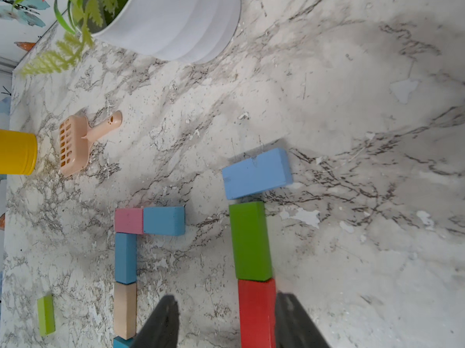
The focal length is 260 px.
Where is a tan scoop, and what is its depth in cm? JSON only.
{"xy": [79, 136], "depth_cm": 42.7}
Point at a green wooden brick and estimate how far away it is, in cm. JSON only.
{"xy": [253, 267], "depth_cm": 21.9}
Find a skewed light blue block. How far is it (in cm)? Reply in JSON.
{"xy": [126, 249], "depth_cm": 32.9}
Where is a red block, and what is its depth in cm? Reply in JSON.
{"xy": [256, 291], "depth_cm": 21.6}
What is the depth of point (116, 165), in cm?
38.3
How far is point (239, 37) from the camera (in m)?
0.26
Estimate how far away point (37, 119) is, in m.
0.59
